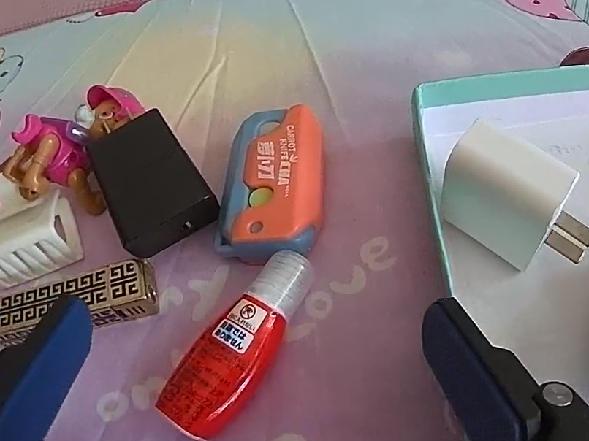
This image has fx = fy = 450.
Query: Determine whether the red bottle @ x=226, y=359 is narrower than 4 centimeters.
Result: Yes
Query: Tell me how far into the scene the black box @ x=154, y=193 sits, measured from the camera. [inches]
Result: Roughly 7.0 inches.
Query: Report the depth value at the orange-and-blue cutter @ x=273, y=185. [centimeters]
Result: About 17.8 centimeters from the camera.
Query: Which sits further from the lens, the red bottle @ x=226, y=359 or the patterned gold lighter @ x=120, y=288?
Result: The patterned gold lighter, it's more distant.
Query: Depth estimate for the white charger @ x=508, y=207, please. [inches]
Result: 5.0 inches from the camera.
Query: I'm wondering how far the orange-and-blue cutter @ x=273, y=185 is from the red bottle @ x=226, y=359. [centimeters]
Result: Straight line: 7.0 centimeters.
